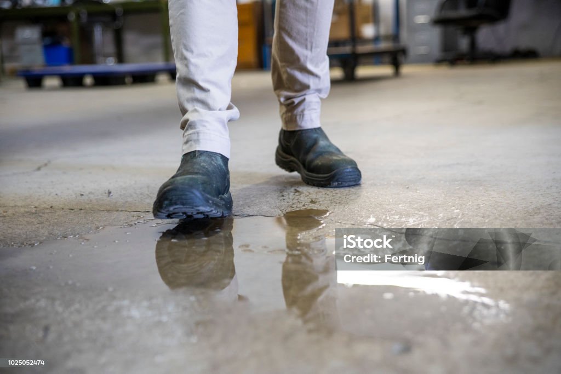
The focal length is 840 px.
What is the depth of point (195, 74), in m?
1.798
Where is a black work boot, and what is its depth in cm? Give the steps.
Location: (315, 159)
Opposite edges: (279, 141), (359, 181)
Size in the image = sqrt((359 - 279)^2 + (181 - 141)^2) = 89 px
True size: about 21.7 cm
Distance = focal length * true size / size in the image = 840 * 21.7 / 89 = 204.8 cm
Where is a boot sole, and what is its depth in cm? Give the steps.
Location: (319, 178)
Opposite edges: (275, 161), (359, 183)
Size in the image = sqrt((359 - 275)^2 + (183 - 161)^2) = 87 px
True size: about 20.5 cm
Distance = focal length * true size / size in the image = 840 * 20.5 / 87 = 197.9 cm
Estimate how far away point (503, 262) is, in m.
1.468
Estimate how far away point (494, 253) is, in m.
1.506
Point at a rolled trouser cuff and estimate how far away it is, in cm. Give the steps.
Location: (205, 143)
Opposite edges: (183, 140), (229, 145)
Size in the image = sqrt((229 - 183)^2 + (145 - 140)^2) = 46 px
True size: about 10.1 cm
Distance = focal length * true size / size in the image = 840 * 10.1 / 46 = 184.4 cm
